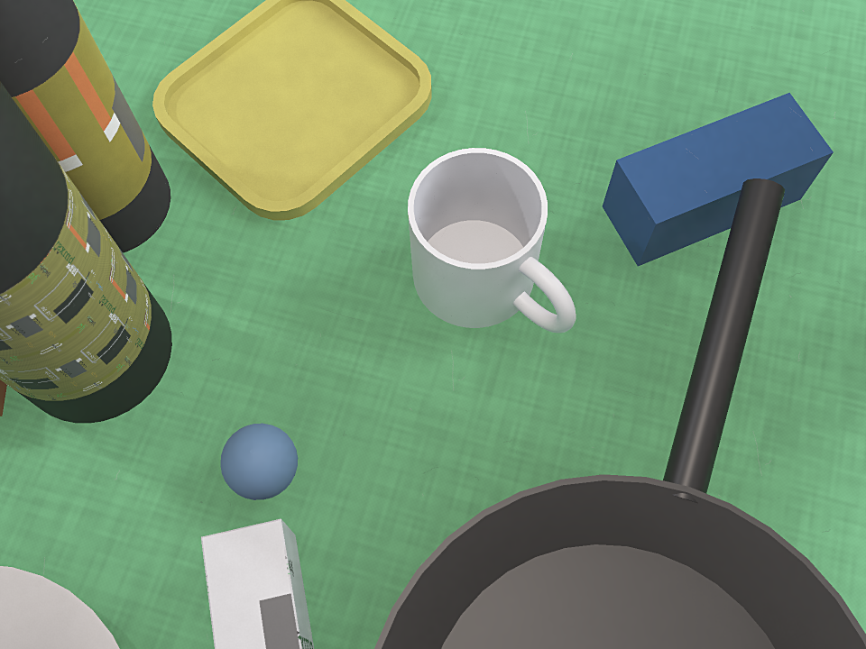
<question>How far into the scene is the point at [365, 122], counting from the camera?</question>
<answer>0.573 m</answer>
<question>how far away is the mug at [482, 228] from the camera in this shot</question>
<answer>0.540 m</answer>
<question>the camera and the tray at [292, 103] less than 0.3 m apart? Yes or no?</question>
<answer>no</answer>
